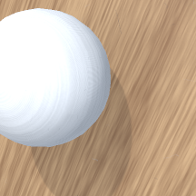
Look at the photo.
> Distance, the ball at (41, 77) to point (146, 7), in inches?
3 inches
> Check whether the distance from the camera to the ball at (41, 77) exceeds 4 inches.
Yes
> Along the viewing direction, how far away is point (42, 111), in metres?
0.17 metres
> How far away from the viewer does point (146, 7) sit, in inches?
8 inches
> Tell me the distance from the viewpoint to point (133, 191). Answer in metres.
0.22 metres
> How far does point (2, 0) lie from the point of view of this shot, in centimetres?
25 centimetres
